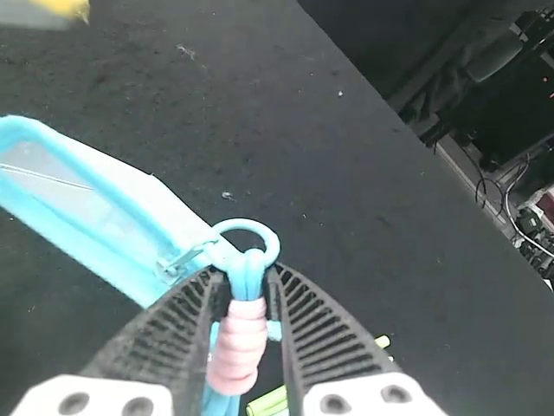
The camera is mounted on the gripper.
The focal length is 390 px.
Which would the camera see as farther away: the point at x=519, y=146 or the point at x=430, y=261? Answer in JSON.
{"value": "point at x=519, y=146"}
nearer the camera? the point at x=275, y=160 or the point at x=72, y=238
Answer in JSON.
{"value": "point at x=72, y=238"}
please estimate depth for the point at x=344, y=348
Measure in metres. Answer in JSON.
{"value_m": 0.09}
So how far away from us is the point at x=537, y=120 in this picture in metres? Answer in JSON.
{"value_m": 1.15}
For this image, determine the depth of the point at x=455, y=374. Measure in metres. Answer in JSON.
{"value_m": 0.35}
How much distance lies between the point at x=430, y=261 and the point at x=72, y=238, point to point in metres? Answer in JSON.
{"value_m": 0.34}
